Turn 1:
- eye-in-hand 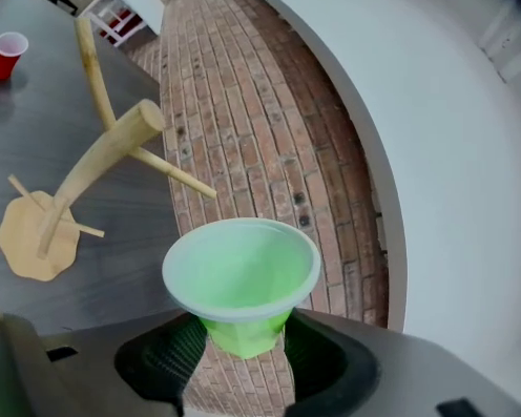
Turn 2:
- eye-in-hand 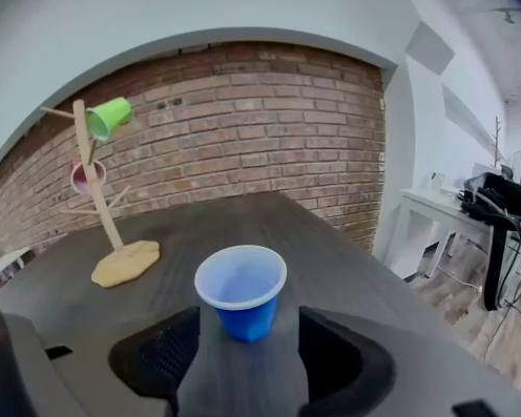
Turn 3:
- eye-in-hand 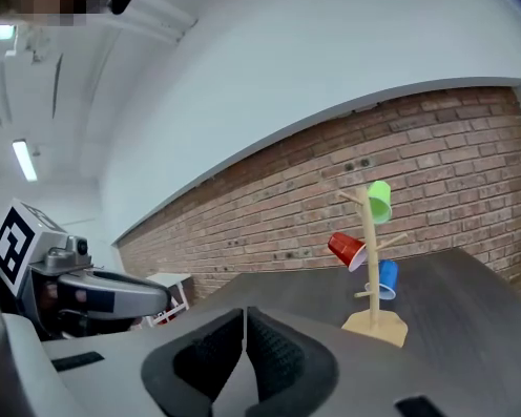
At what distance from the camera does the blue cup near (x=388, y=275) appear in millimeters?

295 millimeters

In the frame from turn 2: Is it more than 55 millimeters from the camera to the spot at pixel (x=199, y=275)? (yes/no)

Yes

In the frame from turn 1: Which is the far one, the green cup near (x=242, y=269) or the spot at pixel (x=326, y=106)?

The spot at pixel (x=326, y=106)

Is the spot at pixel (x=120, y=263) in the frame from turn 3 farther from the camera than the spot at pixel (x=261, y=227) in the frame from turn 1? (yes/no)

Yes

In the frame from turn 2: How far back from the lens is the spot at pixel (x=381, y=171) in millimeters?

868 millimeters

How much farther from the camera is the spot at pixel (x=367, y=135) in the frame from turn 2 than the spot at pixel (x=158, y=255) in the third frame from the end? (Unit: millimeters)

369 millimeters

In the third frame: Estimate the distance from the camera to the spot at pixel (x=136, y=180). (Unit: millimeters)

1472 millimeters

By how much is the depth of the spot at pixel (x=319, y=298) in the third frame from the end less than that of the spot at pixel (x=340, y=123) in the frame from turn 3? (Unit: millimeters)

210 millimeters

